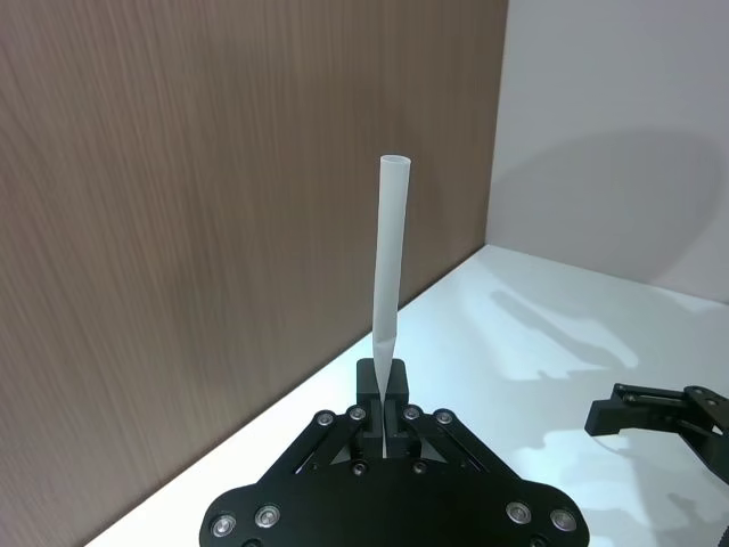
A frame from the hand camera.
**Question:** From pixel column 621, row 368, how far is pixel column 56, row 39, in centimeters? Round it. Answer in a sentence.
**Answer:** In the real scene, pixel column 621, row 368 and pixel column 56, row 39 are separated by 61 cm, point to point.

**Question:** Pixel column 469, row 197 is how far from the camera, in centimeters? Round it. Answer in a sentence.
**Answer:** Pixel column 469, row 197 lies at roughly 74 cm from the camera.

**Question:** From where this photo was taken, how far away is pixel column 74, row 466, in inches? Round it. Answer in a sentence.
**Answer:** In camera coordinates, pixel column 74, row 466 has a depth of 13 in.

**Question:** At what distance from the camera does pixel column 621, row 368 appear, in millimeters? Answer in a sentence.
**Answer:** From the viewpoint of this photo, pixel column 621, row 368 is 533 mm away.

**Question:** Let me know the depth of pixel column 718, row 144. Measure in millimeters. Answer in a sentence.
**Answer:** The depth of pixel column 718, row 144 is 568 mm.

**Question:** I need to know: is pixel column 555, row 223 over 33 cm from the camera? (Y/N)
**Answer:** Y

